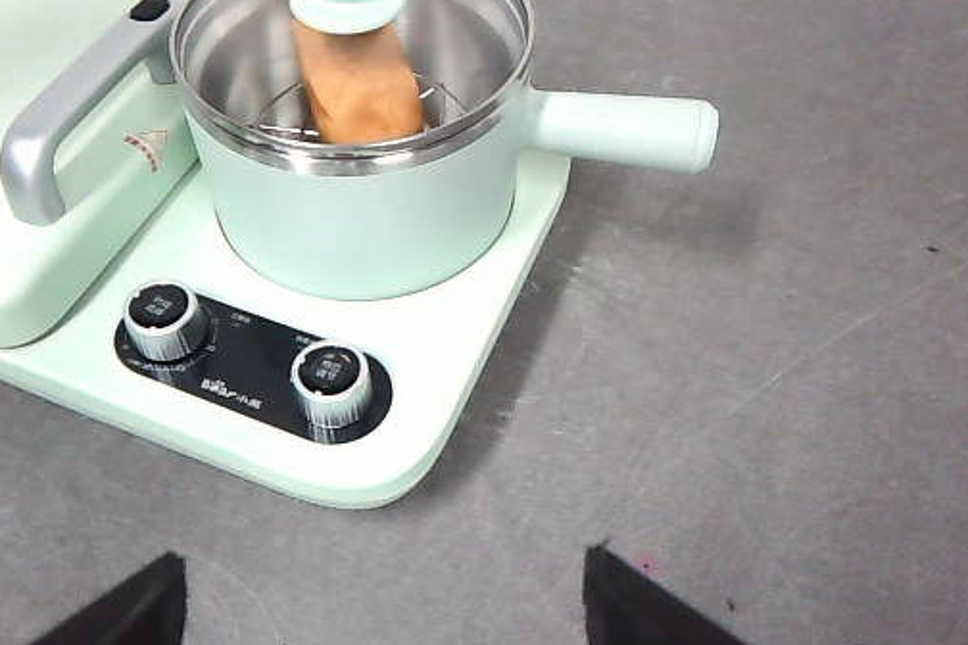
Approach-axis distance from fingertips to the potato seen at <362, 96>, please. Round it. It's 29 centimeters.
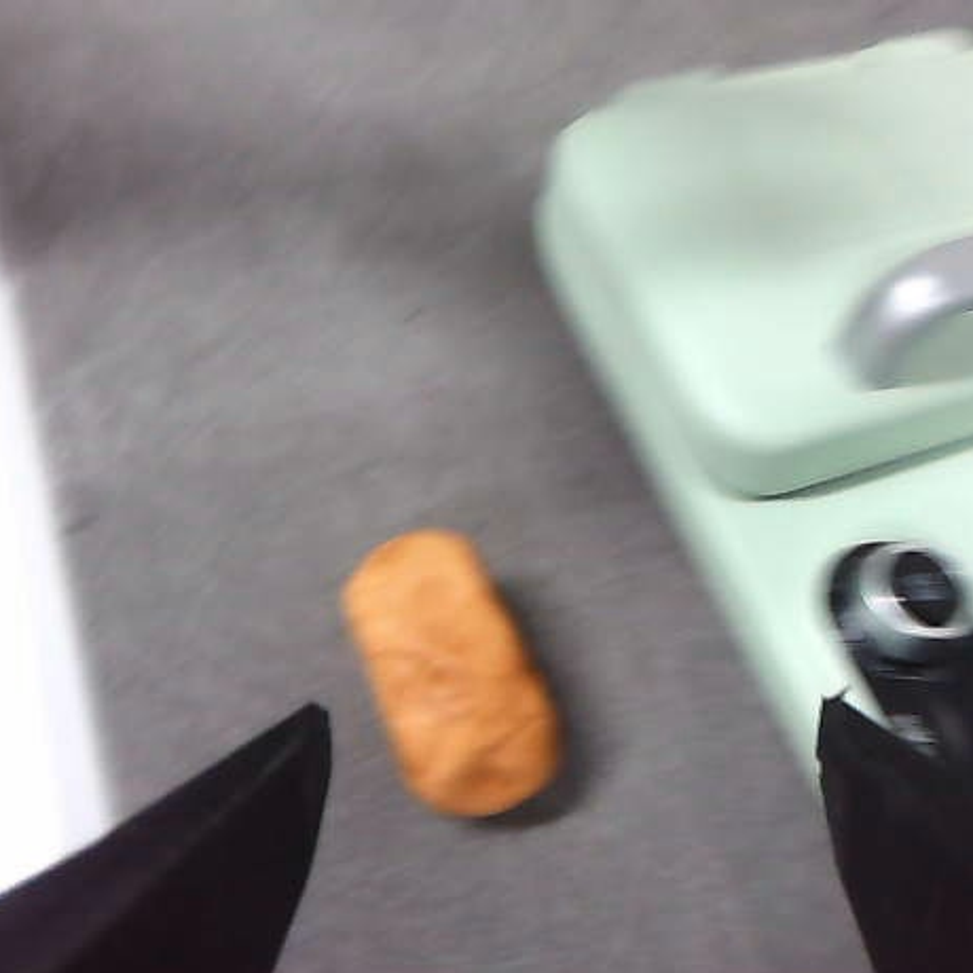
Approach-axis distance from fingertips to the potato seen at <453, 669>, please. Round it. It's 15 centimeters.
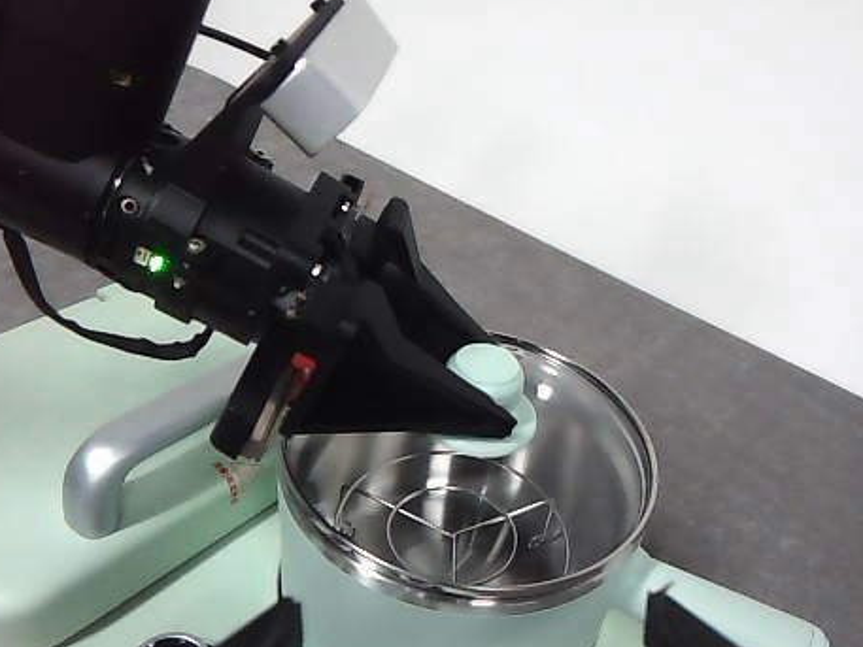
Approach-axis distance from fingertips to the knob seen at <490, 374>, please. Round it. It's 20 centimeters.
